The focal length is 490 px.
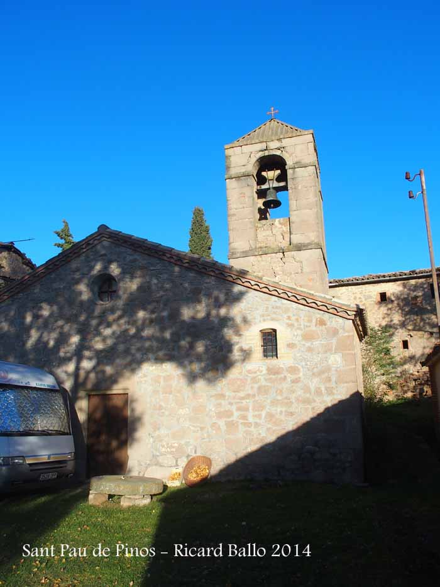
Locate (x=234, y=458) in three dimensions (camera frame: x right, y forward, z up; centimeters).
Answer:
(33, 1127, -380)

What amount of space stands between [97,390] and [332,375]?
6.00 metres

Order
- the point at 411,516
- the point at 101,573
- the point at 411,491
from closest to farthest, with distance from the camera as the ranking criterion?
the point at 101,573 → the point at 411,516 → the point at 411,491

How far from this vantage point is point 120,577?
233 inches

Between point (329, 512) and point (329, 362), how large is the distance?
12.2 ft

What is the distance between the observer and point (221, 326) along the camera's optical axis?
1212 centimetres

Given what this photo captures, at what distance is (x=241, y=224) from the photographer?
52.6 ft

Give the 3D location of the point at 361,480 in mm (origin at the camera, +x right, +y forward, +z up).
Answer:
(3042, 10469, -4007)

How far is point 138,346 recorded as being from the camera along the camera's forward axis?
12.6m

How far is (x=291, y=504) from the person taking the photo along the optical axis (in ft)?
28.7

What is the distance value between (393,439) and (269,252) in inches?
268

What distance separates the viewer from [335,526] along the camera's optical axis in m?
7.32

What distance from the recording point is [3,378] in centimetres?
998

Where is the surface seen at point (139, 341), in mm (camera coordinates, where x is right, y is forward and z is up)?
(-2077, 12641, -1238)

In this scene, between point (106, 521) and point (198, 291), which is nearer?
point (106, 521)

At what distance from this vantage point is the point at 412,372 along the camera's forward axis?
2425 cm

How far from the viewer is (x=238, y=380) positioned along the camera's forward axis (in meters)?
11.7

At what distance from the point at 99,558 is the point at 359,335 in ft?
30.1

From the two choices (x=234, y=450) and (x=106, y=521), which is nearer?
(x=106, y=521)

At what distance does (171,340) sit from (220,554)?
645cm

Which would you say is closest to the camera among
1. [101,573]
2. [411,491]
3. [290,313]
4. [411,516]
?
[101,573]

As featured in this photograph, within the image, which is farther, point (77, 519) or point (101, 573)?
point (77, 519)

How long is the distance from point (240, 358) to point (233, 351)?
26 cm
